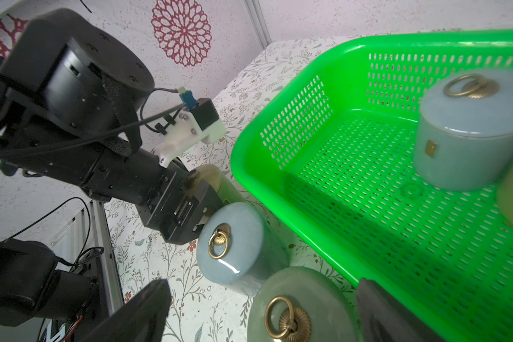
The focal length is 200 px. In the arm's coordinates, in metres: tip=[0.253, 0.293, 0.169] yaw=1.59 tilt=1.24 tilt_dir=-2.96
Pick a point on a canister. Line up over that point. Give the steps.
Canister: at (242, 253)
Spot straight below the gripper: (300, 317)
Error right in the picture ≈ -0.053 m
Error up in the picture ≈ 0.052 m
Picture right, in the arm's axes = (cos(yaw), sin(yaw)) = (cos(1.59), sin(1.59)) = (-0.019, 1.000)
Picture up, in the arm's axes = (-sin(yaw), cos(yaw)) = (-1.000, -0.019)
Move = error right × picture right + error up × picture up = -0.053 × (-0.019, 1.000) + 0.052 × (-1.000, -0.019) = (-0.051, -0.054) m
New position = tip + move = (0.253, 0.293) + (-0.051, -0.054) = (0.202, 0.239) m
Length of the move = √((-0.051)² + (-0.054)²) = 0.074 m
Lined up already (within 0.02 m)? 0.074 ≥ 0.02, so no
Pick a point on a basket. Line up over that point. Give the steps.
Basket: at (322, 157)
Spot straight below the gripper: (300, 317)
Error right in the picture ≈ 0.036 m
Error up in the picture ≈ 0.215 m
Picture right, in the arm's axes = (cos(yaw), sin(yaw)) = (cos(1.59), sin(1.59)) = (-0.019, 1.000)
Picture up, in the arm's axes = (-sin(yaw), cos(yaw)) = (-1.000, -0.019)
Move = error right × picture right + error up × picture up = 0.036 × (-0.019, 1.000) + 0.215 × (-1.000, -0.019) = (-0.216, 0.032) m
New position = tip + move = (0.253, 0.293) + (-0.216, 0.032) = (0.037, 0.325) m
Length of the move = √((-0.216)² + 0.032²) = 0.218 m
Lined up already (within 0.02 m)? 0.218 ≥ 0.02, so no
